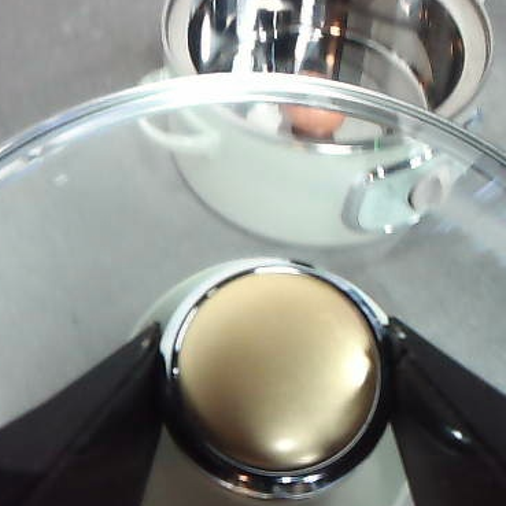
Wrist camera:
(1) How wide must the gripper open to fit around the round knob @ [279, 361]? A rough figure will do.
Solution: 3 centimeters
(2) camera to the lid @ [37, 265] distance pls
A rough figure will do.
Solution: 49 centimeters
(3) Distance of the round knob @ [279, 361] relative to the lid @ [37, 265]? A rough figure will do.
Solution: 42 centimeters
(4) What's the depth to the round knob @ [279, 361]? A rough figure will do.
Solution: 11 centimeters
